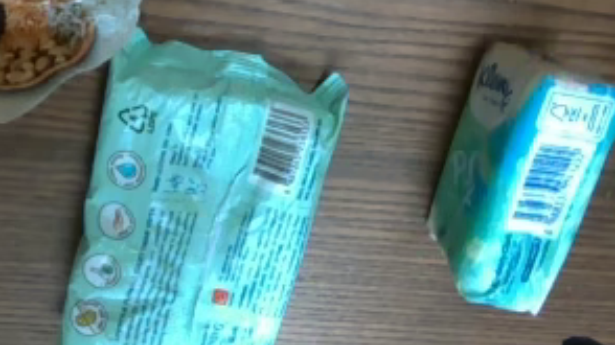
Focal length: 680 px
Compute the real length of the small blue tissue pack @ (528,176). 74 mm.
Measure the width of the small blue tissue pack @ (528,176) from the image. 48 mm.
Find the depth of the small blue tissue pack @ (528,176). 195 mm.
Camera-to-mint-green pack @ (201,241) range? 229 mm.
